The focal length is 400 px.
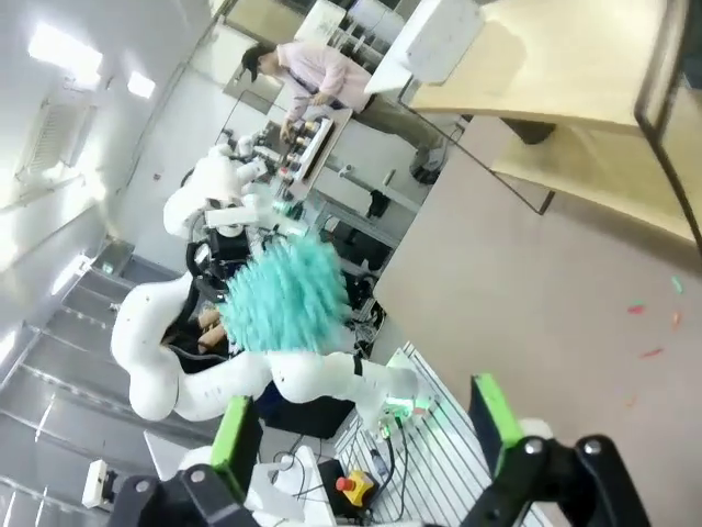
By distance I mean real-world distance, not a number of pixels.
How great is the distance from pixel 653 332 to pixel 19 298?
13.312 ft

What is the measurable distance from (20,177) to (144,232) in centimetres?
339.2

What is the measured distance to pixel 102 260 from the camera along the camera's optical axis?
419.7cm

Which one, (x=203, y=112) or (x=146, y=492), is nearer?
(x=146, y=492)

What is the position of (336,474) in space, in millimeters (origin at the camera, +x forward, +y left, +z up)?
(1101, 47, -623)

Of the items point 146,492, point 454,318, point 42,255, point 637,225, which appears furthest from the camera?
point 42,255

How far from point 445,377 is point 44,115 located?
2838 millimetres

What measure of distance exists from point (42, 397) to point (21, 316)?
811mm

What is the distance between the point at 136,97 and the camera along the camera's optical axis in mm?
3547

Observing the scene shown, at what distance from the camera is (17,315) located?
265.9 centimetres

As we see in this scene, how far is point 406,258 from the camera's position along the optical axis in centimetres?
104.7

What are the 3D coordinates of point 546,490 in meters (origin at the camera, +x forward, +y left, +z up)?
(0.084, -0.051, -0.057)

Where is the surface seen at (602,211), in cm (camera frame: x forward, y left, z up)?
(56.6, -42.2, 10.1)

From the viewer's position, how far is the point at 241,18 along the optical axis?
183.07 inches

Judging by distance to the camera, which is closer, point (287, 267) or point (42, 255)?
point (287, 267)

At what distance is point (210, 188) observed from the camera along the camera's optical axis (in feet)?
2.24

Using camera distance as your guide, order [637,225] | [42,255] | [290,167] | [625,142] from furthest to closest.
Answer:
[42,255], [290,167], [637,225], [625,142]

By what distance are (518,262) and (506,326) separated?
0.12 m

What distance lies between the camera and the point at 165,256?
5.42 m

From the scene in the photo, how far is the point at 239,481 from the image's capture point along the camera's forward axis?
109 mm

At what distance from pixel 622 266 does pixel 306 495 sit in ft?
3.25

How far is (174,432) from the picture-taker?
11.032ft
